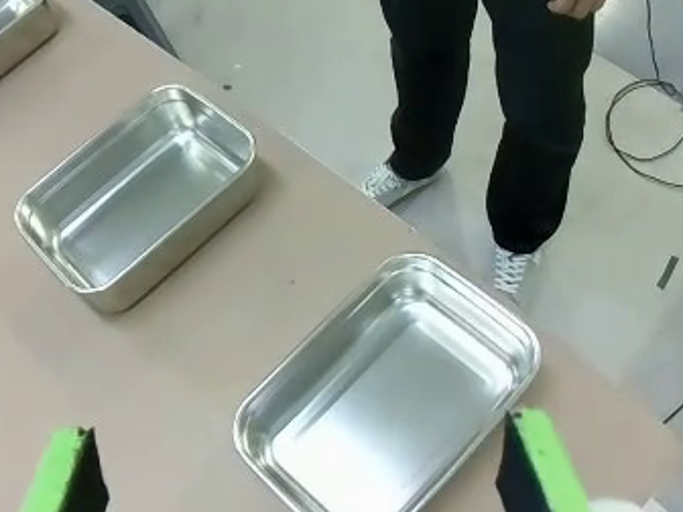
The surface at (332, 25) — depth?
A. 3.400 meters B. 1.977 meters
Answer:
B
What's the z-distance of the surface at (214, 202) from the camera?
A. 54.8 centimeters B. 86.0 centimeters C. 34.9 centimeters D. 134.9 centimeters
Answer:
A
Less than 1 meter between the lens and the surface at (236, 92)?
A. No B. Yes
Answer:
A
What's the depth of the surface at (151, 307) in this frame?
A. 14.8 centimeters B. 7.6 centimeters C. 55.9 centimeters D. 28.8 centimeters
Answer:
C
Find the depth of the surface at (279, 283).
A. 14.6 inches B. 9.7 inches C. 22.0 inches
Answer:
C
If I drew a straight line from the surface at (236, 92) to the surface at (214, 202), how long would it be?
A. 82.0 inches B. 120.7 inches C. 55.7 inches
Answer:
C
